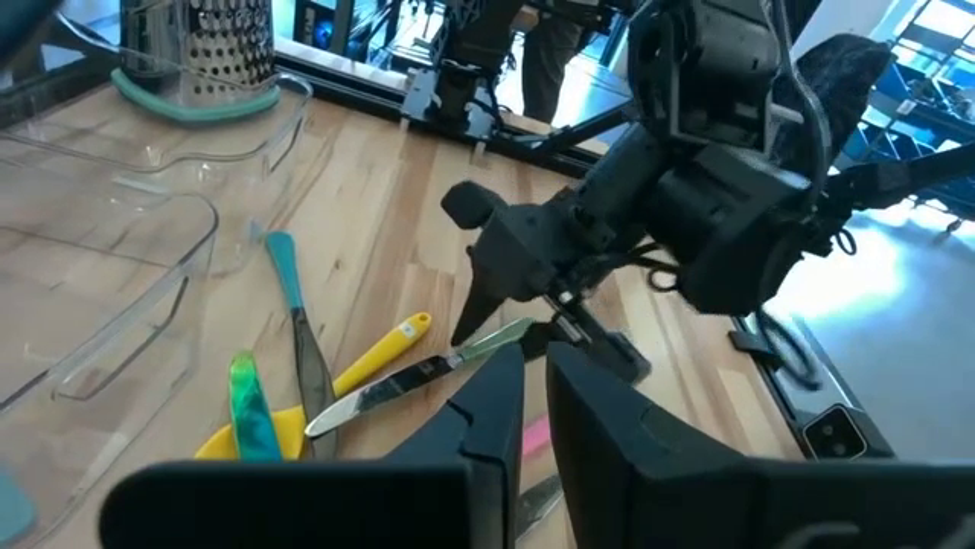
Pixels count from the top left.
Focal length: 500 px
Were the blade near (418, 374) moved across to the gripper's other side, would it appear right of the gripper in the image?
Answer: Yes
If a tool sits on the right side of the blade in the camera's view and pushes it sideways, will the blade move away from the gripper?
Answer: Yes
